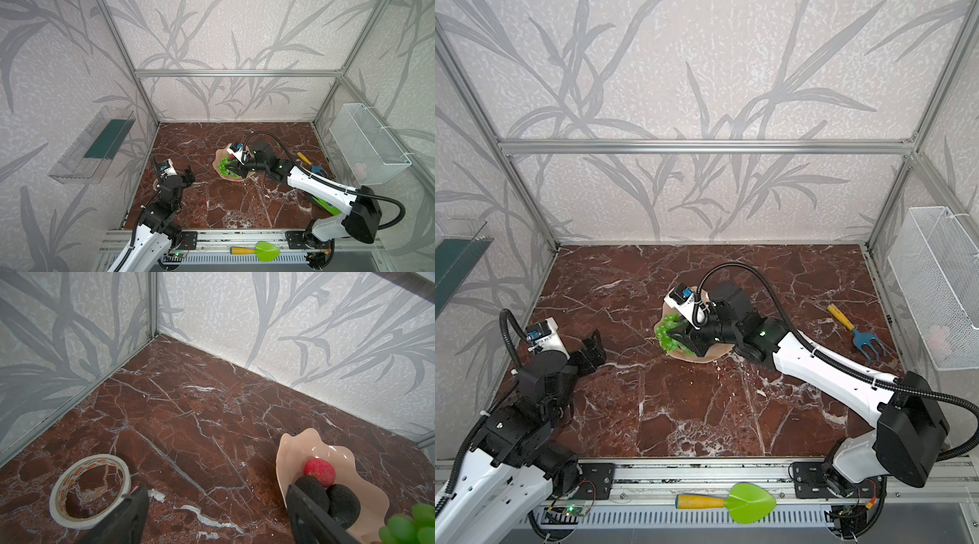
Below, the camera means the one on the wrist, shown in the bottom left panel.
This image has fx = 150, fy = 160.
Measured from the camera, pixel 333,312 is 0.457m away.
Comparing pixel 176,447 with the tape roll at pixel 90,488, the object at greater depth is pixel 176,447.
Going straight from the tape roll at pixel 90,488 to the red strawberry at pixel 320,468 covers 0.423m.
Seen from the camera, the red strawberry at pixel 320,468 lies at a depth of 0.322m.
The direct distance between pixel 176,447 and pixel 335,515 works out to 0.326m.
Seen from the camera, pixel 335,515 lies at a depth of 0.282m.
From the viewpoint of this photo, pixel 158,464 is 0.289m away.
